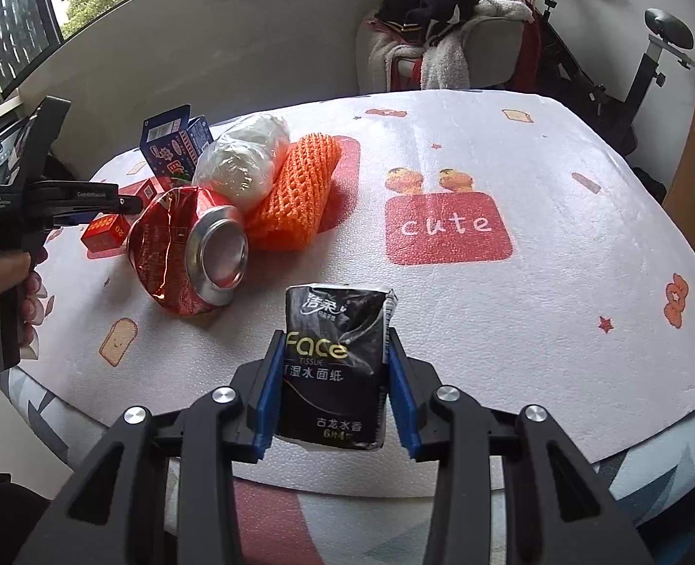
Question: Please estimate how far the can at pixel [188, 255] lies from the black tissue pack at pixel [337, 362]. (in mm) A rough figure will do. Format: JSON
Answer: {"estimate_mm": 118}

Question: How far off is the carton at pixel [173, 147] from the spot at pixel [242, 167] (mm)? A rough figure will do. Format: JSON
Answer: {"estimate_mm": 159}

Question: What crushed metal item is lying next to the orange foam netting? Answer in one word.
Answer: Can

Question: How far into the scene is the black tissue pack at pixel [337, 362], counting from the camera (mm)? A rough figure will do. Format: JSON
Answer: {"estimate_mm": 106}

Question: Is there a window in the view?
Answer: Yes, part of a window is visible in the upper left corner.

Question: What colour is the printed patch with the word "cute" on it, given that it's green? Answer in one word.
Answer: Red

